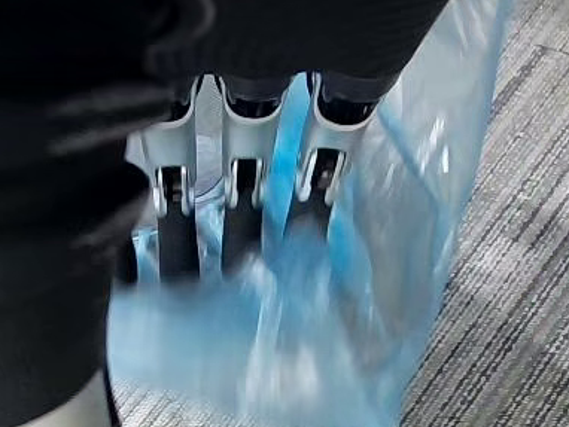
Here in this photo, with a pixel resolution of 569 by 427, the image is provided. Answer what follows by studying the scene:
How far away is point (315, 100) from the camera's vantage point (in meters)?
0.114

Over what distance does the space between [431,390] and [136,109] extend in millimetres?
334

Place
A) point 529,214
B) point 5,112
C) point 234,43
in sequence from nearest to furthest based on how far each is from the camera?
point 5,112, point 234,43, point 529,214

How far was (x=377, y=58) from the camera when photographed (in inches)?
3.08

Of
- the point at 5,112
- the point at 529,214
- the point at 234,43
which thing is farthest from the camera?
the point at 529,214

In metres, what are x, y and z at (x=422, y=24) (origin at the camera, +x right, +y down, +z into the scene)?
(0.020, -0.028, 0.072)

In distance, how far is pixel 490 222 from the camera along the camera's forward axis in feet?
1.234

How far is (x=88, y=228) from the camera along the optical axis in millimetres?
55

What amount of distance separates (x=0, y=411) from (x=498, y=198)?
38.8 centimetres

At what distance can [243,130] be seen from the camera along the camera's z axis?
0.404 feet

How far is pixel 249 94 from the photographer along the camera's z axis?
0.106m

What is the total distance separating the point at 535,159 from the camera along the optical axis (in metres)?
0.391

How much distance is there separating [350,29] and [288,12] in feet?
0.036

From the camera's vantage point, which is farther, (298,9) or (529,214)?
(529,214)

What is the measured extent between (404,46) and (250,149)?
0.196 ft

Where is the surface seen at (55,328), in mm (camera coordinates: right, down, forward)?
(-31, 15, 56)

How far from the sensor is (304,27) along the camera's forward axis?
0.067m

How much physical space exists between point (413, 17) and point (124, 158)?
0.153ft

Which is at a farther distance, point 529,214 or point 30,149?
point 529,214

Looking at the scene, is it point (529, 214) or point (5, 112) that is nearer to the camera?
point (5, 112)

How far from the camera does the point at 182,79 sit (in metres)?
0.071

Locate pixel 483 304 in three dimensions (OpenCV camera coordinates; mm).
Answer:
(144, 68, 353)
